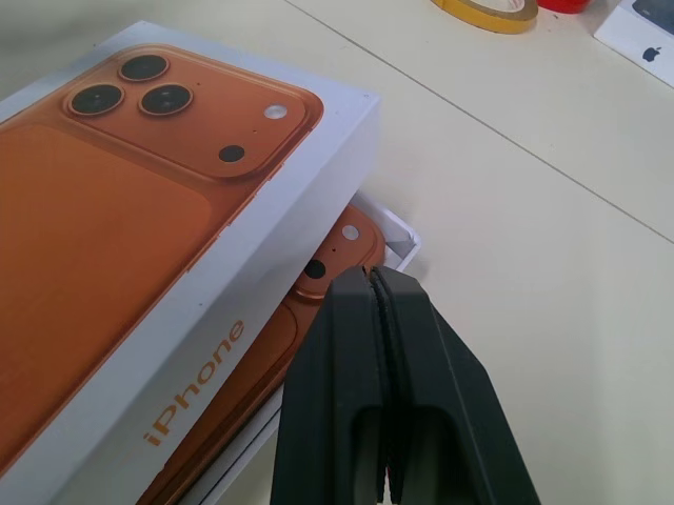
### Say how far point <259, 182> is from point <92, 219>.
A: 0.083 metres
B: 0.040 metres
B

### Estimate how far from the lens point <448, 107> is.
A: 0.372 metres
B: 0.246 metres
B

### How far away does point <125, 388> sit from the point where this was shot?
A: 0.075 metres
B: 0.049 metres
A

### Give me the depth of point <226, 331>.
A: 0.094 metres
B: 0.045 metres
C: 0.065 metres
A

### What's the distance to point <92, 219> from the camera position?
A: 0.056 metres
B: 0.161 metres
C: 0.272 metres
D: 0.095 metres
D

